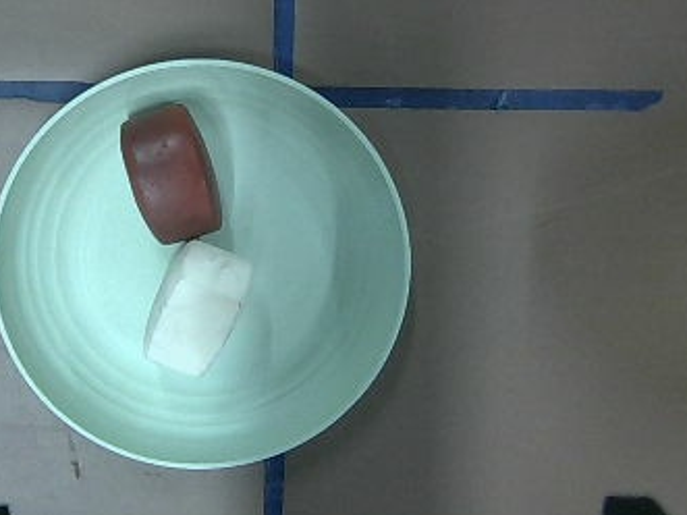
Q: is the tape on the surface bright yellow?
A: no, the tape is blue.
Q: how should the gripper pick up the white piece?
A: close gently across its narrower sides and lift straight up, without bumping the piece touching its end.
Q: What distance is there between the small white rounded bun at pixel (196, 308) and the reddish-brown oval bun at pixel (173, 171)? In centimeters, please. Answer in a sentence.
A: The real-world distance between the small white rounded bun at pixel (196, 308) and the reddish-brown oval bun at pixel (173, 171) is approximately 6.2 centimetres.
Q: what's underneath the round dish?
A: a flat brownish surface with strips of tape
